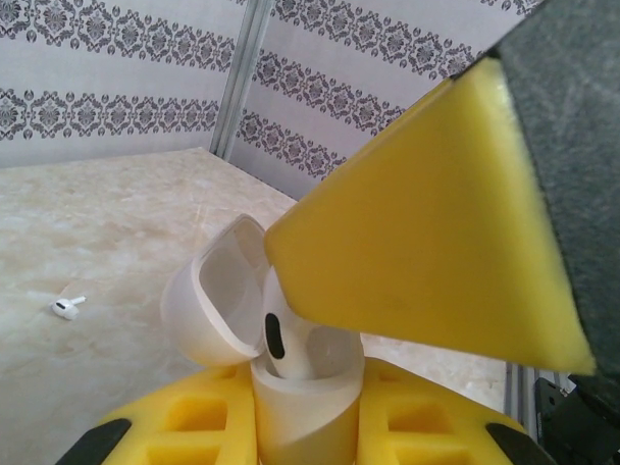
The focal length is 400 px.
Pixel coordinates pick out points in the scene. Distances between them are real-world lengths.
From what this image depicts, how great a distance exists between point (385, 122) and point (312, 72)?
18.7 cm

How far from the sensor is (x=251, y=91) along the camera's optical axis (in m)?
0.893

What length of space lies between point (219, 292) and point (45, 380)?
12.38 inches

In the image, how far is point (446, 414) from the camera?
0.066 m

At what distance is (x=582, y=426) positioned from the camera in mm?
426

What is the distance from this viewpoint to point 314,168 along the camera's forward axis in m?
0.868

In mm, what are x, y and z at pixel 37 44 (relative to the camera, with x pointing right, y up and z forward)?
(-362, 250, 522)

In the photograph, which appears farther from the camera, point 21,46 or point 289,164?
point 289,164

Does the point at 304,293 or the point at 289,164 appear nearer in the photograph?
the point at 304,293

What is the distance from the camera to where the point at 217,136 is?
3.051 ft

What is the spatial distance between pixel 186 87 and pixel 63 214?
1.294 feet

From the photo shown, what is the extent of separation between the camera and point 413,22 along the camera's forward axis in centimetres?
70.9

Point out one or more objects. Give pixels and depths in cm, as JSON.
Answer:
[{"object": "table", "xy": [107, 219], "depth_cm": 52.4}]

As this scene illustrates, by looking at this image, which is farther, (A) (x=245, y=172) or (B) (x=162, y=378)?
(A) (x=245, y=172)

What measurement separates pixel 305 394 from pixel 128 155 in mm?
777

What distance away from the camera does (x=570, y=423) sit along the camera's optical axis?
1.429 ft

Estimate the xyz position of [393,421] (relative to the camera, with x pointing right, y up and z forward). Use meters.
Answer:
(0.014, -0.032, 0.069)

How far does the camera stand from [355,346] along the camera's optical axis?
0.077m
